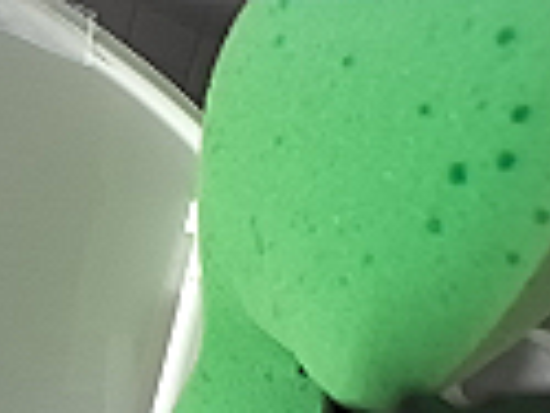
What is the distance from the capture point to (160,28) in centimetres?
45.7

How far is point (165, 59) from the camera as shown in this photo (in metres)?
0.473

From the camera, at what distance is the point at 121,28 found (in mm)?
440

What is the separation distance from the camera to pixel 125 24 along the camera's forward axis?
438mm

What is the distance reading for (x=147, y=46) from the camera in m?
0.459

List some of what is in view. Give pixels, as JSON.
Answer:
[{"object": "sponge", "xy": [407, 186]}, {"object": "toilet", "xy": [33, 221]}]

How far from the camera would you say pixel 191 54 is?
48.0 cm

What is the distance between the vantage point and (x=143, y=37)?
1.484ft
